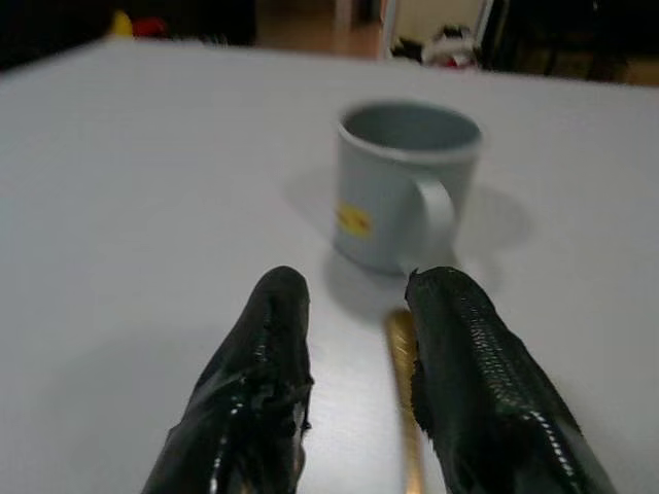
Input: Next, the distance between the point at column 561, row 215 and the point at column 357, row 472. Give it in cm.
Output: ~24.2 centimeters
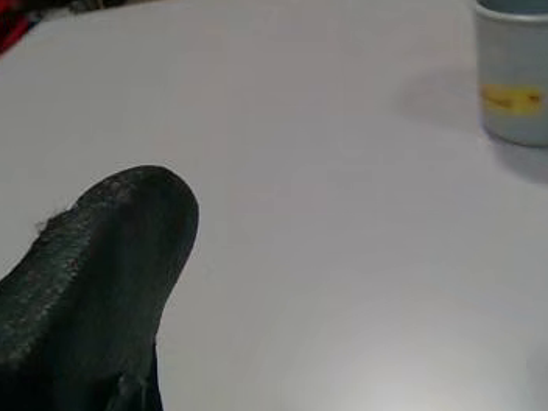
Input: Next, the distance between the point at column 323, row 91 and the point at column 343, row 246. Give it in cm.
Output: ~17.4 centimeters
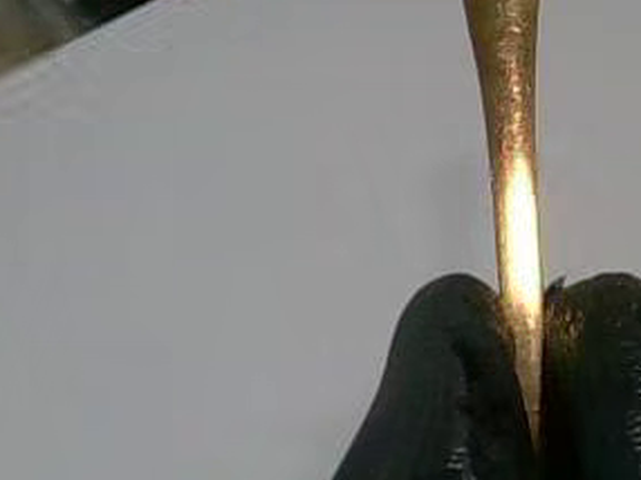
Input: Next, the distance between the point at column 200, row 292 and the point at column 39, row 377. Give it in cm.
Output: ~5.9 centimeters
